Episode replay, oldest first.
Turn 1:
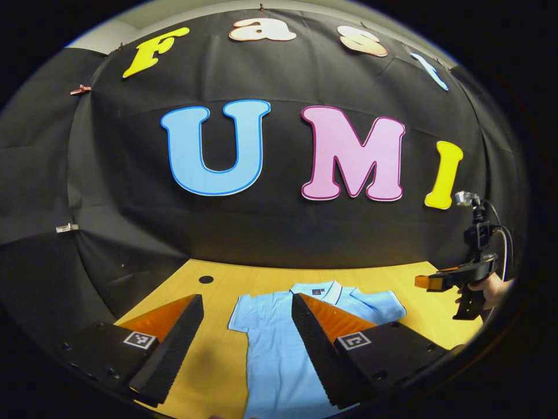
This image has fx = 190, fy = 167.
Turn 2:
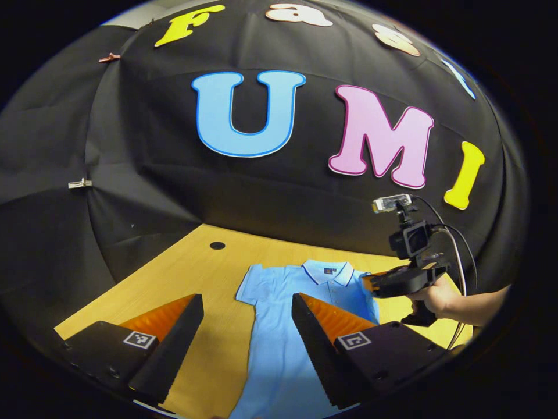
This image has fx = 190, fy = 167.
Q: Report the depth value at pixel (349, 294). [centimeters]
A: roughly 42.9 cm
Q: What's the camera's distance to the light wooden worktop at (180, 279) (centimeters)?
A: roughly 38.1 cm
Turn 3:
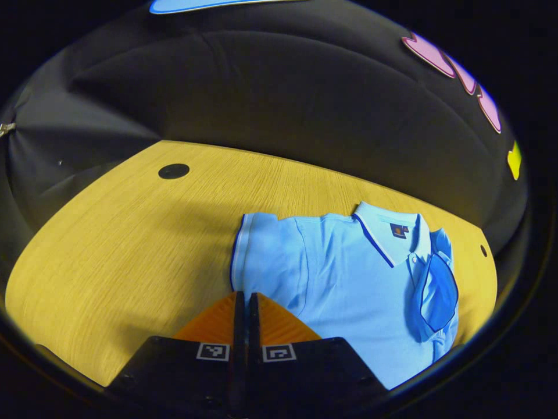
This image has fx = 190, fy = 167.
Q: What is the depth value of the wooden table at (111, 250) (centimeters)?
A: roughly 12.1 cm
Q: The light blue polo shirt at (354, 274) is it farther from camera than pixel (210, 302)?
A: yes
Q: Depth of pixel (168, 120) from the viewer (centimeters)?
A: roughly 27.1 cm
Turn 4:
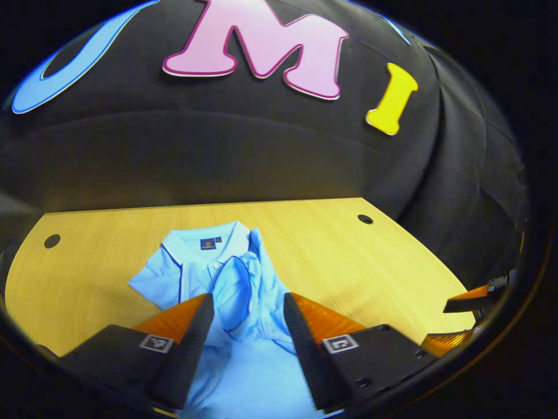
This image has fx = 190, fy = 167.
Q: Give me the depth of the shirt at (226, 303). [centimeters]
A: roughly 20.3 cm
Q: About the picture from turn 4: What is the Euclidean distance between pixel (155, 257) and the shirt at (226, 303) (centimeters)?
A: roughly 15.1 cm
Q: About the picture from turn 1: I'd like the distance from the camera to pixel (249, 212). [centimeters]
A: roughly 55.4 cm
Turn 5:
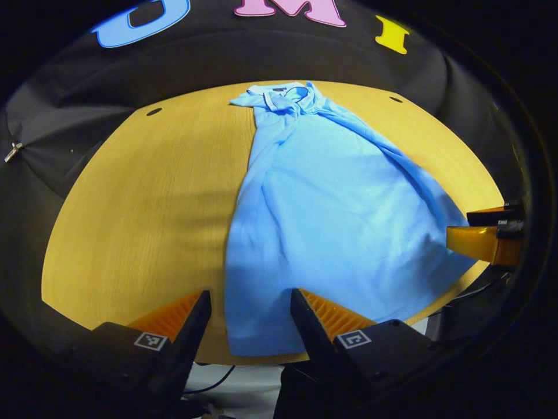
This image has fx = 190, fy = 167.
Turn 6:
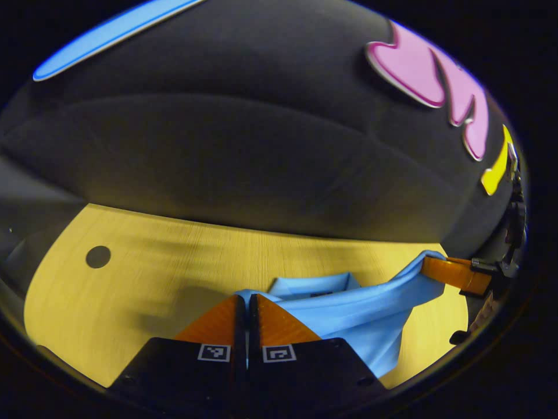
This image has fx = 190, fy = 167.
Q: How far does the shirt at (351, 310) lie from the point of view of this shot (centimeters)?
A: roughly 19.1 cm
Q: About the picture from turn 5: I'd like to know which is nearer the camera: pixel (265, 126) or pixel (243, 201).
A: pixel (243, 201)
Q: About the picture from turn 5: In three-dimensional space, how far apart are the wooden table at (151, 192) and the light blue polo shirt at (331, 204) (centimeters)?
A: roughly 22.2 cm
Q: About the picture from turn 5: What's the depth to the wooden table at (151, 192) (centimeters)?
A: roughly 20.0 cm
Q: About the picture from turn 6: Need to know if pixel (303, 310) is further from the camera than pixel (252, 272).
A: no
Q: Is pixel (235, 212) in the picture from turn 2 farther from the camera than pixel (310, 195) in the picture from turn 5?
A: yes
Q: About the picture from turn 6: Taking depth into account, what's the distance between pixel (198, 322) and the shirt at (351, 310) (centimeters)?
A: roughly 19.3 cm
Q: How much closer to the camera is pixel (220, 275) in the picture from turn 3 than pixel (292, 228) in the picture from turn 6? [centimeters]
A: 15.8 cm
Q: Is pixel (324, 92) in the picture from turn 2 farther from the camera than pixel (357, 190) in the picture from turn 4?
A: no
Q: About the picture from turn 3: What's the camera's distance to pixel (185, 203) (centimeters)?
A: roughly 19.7 cm
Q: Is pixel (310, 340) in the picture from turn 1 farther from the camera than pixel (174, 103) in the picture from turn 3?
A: no
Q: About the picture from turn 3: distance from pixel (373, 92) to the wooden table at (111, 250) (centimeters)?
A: roughly 39.7 cm
